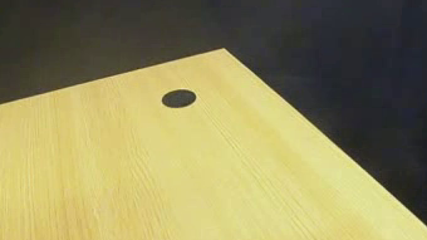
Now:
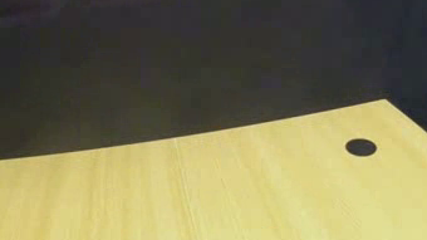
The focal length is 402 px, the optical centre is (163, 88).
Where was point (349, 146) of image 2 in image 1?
[166, 98]
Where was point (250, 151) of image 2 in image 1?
[59, 113]
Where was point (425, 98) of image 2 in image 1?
[267, 44]
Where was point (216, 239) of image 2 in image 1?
[3, 202]
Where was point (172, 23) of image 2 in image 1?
out of view
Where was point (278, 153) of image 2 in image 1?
[85, 113]
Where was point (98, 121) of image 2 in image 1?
out of view
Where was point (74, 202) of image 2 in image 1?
out of view
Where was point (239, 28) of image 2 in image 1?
out of view
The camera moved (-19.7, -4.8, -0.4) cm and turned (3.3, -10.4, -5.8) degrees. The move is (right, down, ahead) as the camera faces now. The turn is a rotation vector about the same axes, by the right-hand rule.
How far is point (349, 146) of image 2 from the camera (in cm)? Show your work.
In image 1: (166, 98)
Lens distortion: too large to triangulate
Depth by eye ≈ 60.4 cm
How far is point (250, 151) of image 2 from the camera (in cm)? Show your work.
In image 1: (59, 113)
Lens distortion: too large to triangulate
Depth by eye ≈ 63.7 cm
